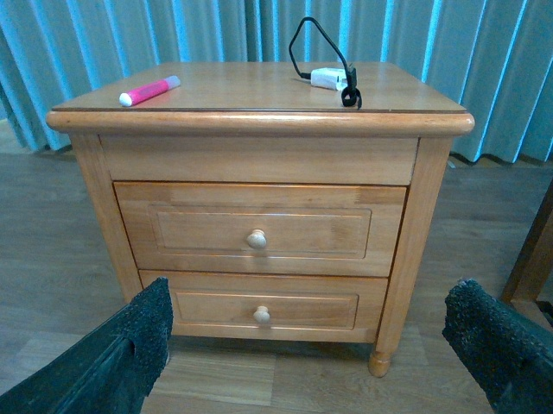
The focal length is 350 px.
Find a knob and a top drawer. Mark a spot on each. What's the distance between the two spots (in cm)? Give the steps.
Knob: pixel (256, 241), depth ≈ 44.3 cm
Top drawer: pixel (323, 159), depth ≈ 39.9 cm
Gap across the image ≈ 12.7 cm
Depth gap = 44.3 - 39.9 = 4.4 cm
Total distance = √(gap across the image² + depth gap²) = √(12.7² + 4.4²) = 13.4 cm
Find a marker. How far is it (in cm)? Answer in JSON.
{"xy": [136, 95], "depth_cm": 39.3}
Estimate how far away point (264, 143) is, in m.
0.394
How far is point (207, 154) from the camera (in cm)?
40.7
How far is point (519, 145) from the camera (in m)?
1.416
